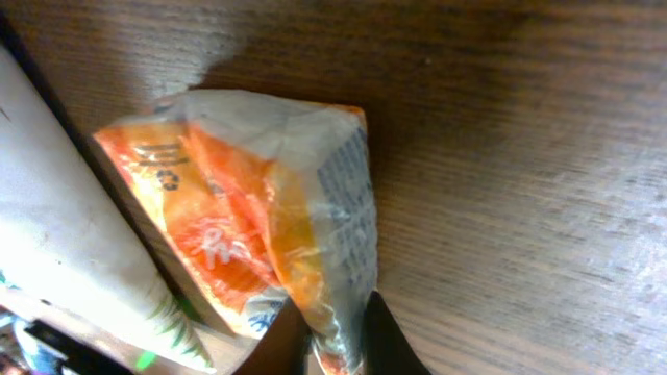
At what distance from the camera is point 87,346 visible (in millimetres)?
448

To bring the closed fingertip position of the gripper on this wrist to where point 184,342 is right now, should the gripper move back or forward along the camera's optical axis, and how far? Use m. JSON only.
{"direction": "forward", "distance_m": 0.069}

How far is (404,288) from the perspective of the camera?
0.094m

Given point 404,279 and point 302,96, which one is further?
point 404,279

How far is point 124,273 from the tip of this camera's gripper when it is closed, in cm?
8.8

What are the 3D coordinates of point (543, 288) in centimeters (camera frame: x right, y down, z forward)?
(4.7, 2.2, 7.4)

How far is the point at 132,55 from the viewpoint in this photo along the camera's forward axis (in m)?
0.083

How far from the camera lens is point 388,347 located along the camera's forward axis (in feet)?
0.207

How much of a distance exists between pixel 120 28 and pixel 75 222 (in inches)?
2.64

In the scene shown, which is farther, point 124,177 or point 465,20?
point 124,177

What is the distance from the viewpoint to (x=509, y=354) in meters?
0.092

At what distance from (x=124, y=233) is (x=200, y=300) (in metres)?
0.050

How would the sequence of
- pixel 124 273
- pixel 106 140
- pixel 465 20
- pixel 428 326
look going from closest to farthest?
pixel 465 20, pixel 106 140, pixel 428 326, pixel 124 273

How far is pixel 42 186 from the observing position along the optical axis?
9.9cm

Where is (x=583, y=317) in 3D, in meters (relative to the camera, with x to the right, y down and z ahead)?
(0.056, 0.029, 0.074)

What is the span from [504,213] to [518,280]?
0.064ft

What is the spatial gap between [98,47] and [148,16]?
23mm

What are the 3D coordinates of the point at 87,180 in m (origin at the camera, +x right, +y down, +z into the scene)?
(-0.084, -0.002, 0.115)

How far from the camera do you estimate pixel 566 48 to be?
0.154 ft

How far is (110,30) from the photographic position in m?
0.081

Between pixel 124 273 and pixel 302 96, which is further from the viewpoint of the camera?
pixel 124 273

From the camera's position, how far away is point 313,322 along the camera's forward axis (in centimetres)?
7.1

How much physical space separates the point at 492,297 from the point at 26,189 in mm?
130

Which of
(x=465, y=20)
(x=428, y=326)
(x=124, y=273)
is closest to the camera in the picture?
(x=465, y=20)

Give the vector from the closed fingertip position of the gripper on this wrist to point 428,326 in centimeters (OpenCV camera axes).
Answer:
(2.9, 0.7, 0.5)

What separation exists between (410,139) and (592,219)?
3.5 centimetres

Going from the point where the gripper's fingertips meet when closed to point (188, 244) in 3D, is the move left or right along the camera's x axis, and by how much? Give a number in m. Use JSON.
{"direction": "left", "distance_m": 0.034}
